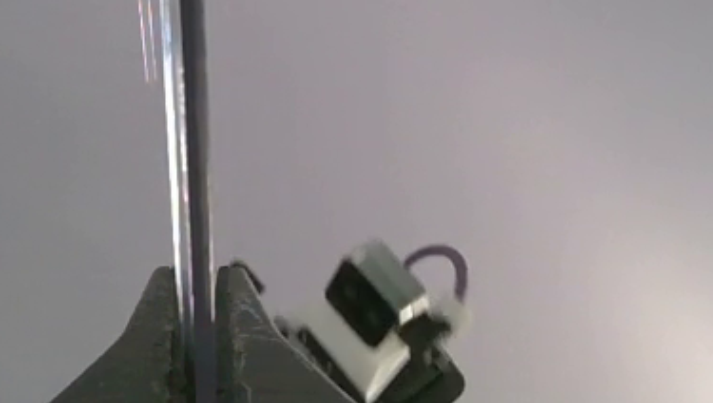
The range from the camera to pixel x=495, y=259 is 33.8 inches.
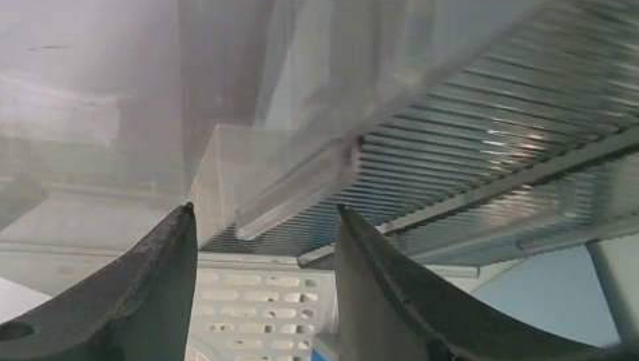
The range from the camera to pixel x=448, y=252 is 9.1 inches.
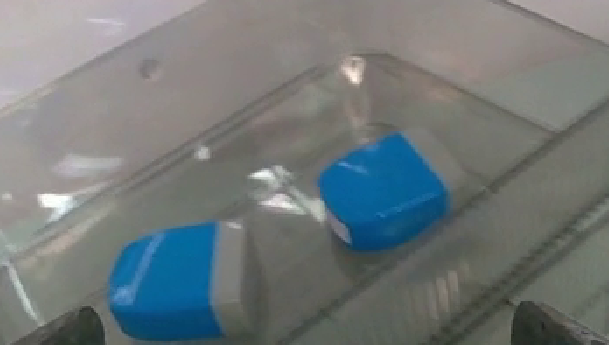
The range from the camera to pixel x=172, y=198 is 14.4 inches.
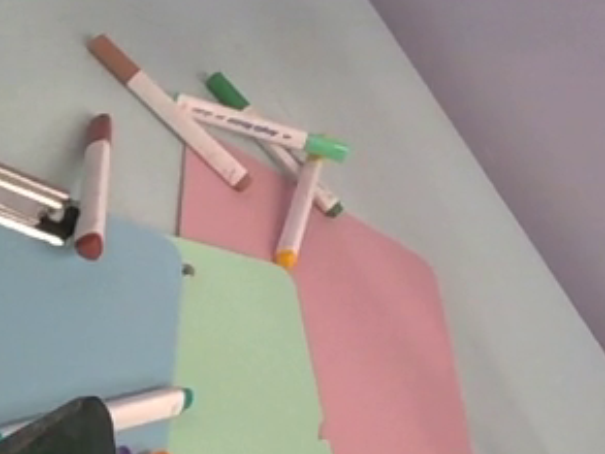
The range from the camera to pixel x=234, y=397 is 17.2 inches.
